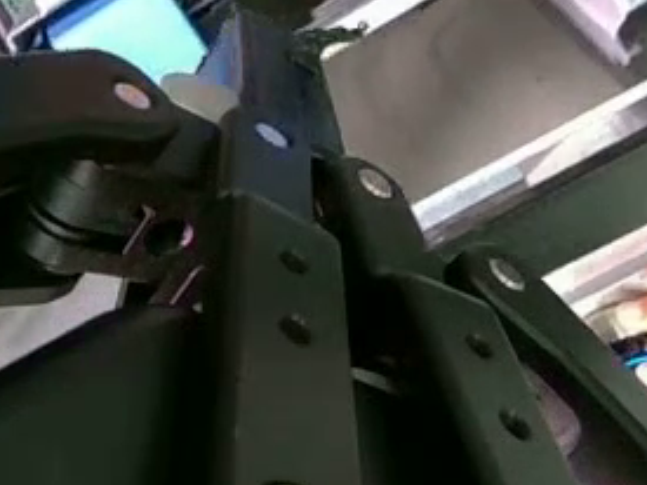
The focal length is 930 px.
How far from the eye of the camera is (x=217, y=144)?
118 millimetres

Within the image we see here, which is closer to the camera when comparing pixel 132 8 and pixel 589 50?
pixel 132 8

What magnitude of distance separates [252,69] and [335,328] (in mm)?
62

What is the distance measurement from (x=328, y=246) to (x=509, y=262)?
0.04 meters

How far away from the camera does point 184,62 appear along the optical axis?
18.7 cm

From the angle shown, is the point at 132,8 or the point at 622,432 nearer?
the point at 622,432

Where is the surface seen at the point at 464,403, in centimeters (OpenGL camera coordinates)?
(1.2, -1.4, -8.9)

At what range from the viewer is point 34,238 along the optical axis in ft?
0.35

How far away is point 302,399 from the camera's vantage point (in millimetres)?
77

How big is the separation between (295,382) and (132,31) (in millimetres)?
123

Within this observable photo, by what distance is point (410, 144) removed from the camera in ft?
0.87

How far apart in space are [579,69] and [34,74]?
168mm

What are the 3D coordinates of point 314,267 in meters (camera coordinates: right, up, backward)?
(-0.001, -0.002, -0.095)

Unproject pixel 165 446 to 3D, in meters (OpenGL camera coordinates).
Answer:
(-0.013, -0.016, -0.076)

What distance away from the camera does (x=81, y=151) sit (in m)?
0.10

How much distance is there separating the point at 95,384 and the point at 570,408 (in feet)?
0.20

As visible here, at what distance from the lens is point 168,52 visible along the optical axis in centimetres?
18.6

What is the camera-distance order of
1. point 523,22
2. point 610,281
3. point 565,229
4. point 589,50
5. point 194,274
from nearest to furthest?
point 194,274, point 565,229, point 589,50, point 523,22, point 610,281

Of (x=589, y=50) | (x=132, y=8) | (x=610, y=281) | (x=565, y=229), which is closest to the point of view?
(x=132, y=8)

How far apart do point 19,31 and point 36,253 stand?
0.10m

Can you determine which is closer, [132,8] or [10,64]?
[10,64]

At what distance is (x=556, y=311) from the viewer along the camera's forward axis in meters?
0.12

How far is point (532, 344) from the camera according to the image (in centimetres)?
11.5
